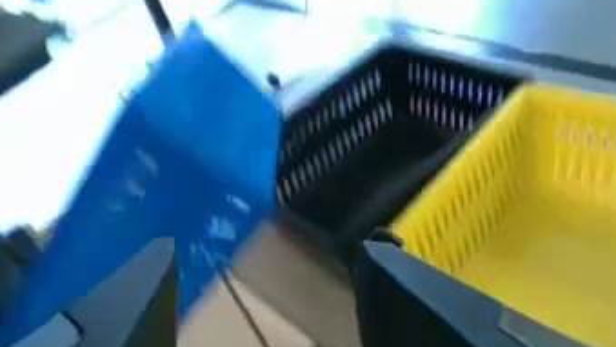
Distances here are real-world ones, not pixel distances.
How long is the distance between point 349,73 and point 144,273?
1.237ft

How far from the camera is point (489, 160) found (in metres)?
0.33

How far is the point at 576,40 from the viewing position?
2.23 m

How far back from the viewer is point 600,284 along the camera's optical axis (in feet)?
1.01

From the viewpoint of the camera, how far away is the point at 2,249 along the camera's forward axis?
242 millimetres

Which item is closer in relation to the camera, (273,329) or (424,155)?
(424,155)

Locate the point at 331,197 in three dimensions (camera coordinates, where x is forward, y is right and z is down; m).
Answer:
(0.419, 0.014, 0.016)

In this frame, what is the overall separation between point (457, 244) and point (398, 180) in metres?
0.10

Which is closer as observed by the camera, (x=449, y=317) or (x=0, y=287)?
(x=449, y=317)

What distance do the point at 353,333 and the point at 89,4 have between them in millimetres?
3423

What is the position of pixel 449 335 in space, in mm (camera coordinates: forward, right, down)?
(76, 17, 20)

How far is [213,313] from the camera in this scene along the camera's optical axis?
55.0 cm

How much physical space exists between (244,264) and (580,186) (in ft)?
0.65

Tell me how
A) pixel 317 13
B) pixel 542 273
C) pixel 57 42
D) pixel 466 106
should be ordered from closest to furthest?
1. pixel 542 273
2. pixel 466 106
3. pixel 57 42
4. pixel 317 13

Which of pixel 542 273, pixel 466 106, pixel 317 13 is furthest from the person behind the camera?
pixel 317 13

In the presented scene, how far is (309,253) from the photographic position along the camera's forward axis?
1.220 feet

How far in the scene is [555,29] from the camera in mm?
2320

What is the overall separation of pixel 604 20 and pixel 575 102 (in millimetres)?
2224

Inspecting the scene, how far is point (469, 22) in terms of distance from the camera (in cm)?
252.6

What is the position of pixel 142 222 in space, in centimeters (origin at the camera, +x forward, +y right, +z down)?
(18.6, -5.4, 1.6)

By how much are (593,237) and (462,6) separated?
2.48m

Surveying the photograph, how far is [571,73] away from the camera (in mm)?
2102

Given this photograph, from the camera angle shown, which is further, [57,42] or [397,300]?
[57,42]
